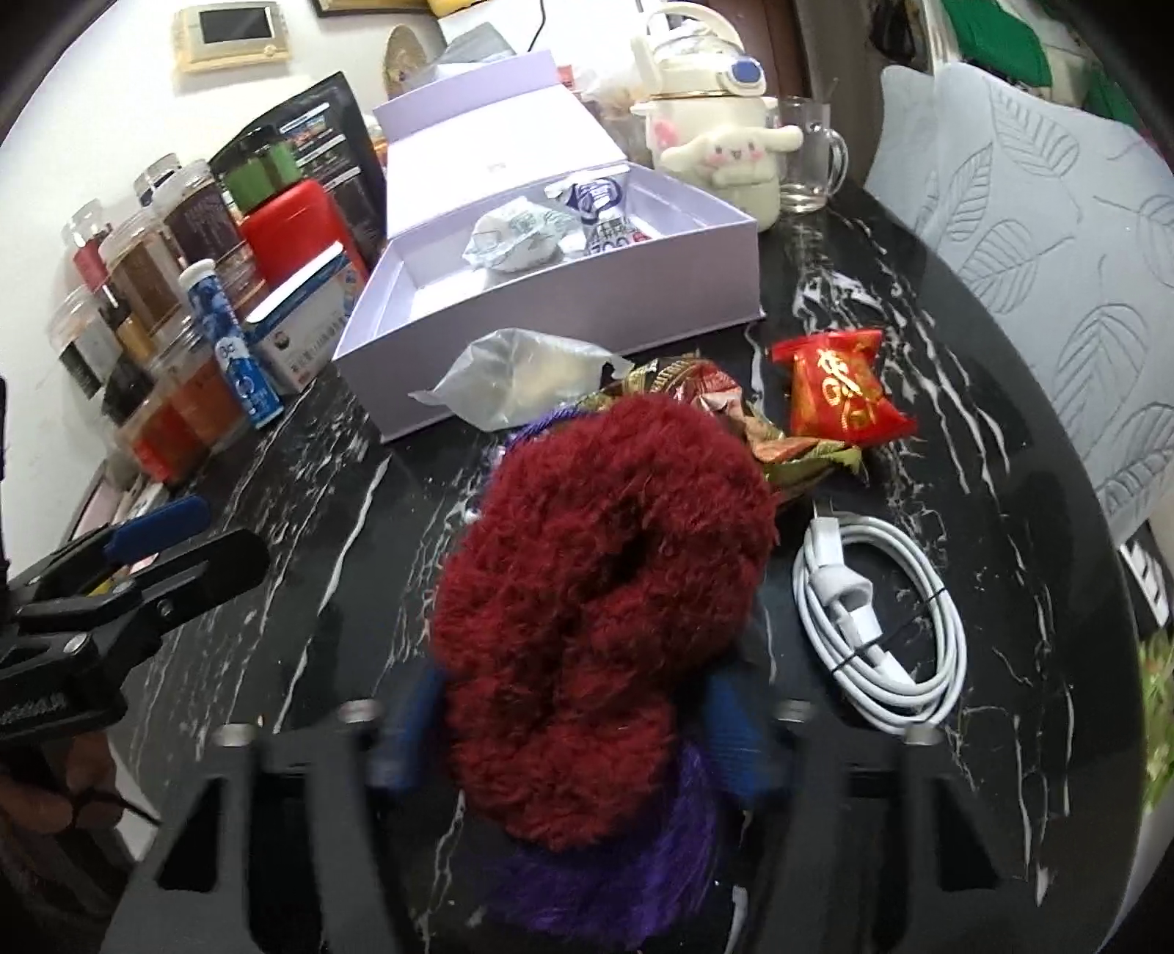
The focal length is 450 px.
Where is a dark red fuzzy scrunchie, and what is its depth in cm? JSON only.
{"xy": [609, 568], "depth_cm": 8.2}
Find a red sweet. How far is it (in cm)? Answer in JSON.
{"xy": [837, 395], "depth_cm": 14.3}
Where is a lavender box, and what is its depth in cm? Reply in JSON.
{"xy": [393, 349], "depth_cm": 19.5}
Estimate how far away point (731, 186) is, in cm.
23.6
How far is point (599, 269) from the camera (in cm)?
18.7
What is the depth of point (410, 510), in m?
0.197
